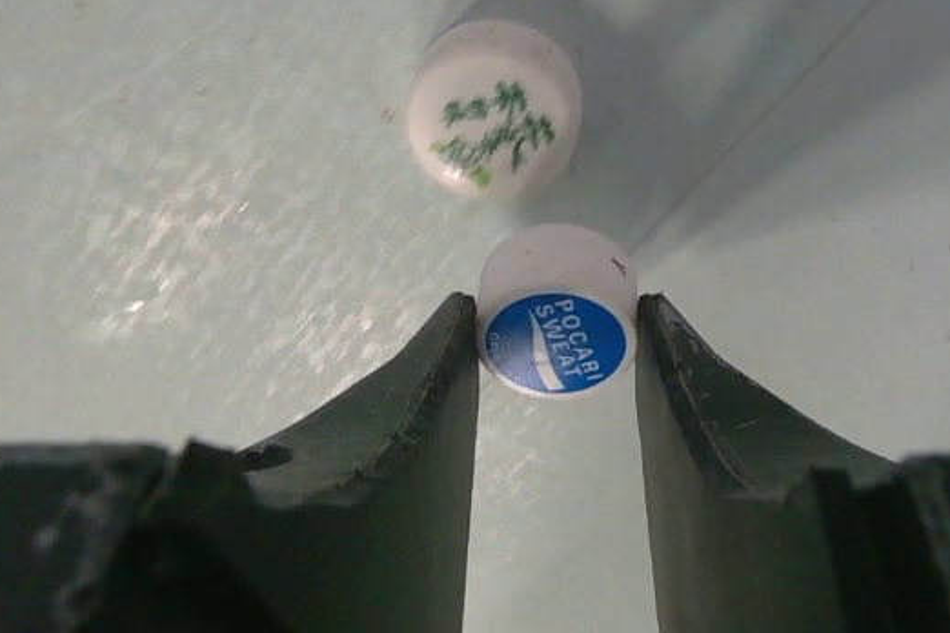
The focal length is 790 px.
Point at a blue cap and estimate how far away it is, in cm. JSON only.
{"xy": [557, 339], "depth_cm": 13.3}
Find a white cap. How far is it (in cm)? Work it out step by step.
Position in the image: (494, 108)
Opposite edges: (478, 198), (510, 22)
Apparent size = √((510 - 478)² + (198 - 22)²) = 179 px
True size ≈ 3.1 cm
Distance = focal length · true size / apparent size = 790 · 3.1 / 179 = 13.7 cm
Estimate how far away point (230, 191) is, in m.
0.15
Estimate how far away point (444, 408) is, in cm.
9.7
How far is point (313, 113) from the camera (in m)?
0.14
